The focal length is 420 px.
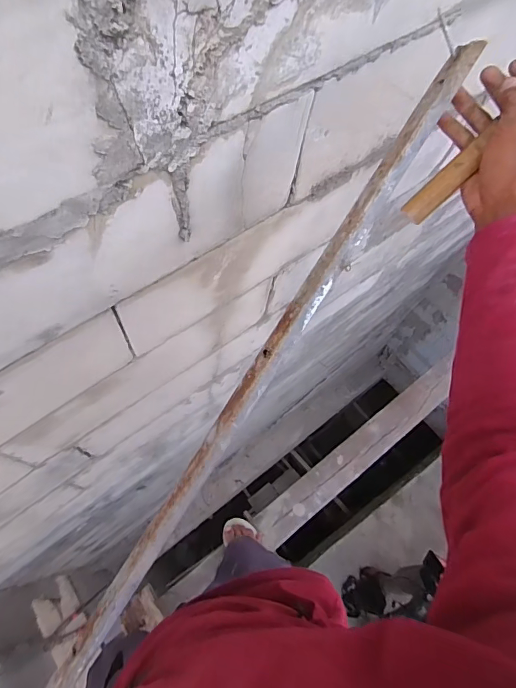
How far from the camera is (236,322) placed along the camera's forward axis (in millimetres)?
929

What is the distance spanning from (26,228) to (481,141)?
455 mm

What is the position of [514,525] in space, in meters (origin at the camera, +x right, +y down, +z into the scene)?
(0.160, 0.114, 0.285)

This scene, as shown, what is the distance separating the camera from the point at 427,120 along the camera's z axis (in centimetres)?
42.8

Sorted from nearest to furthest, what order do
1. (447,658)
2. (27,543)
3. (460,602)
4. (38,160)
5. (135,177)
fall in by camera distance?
(447,658) < (460,602) < (38,160) < (135,177) < (27,543)

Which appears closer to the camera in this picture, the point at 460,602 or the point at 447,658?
the point at 447,658

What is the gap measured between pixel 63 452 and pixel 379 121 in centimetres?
86.0

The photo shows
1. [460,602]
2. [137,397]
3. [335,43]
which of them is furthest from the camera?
[137,397]

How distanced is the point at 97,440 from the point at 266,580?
550 mm

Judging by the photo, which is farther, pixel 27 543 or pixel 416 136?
pixel 27 543

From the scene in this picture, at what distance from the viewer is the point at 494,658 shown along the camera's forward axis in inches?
8.42

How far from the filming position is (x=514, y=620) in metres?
0.23

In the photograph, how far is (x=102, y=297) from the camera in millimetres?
531

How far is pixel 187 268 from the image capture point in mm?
616

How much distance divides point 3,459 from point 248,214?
1.968 ft

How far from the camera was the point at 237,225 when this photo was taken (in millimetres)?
623

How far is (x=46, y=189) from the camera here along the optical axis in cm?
34.3

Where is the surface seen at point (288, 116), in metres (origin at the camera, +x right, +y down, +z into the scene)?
(0.033, -0.275, 0.500)

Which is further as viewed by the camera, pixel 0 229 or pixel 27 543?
pixel 27 543

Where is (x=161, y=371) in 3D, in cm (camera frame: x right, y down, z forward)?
(-21.0, 5.6, 87.3)

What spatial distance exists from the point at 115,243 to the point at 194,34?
22.3 cm

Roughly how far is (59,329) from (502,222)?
507 mm

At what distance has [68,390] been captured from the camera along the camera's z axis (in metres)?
0.67
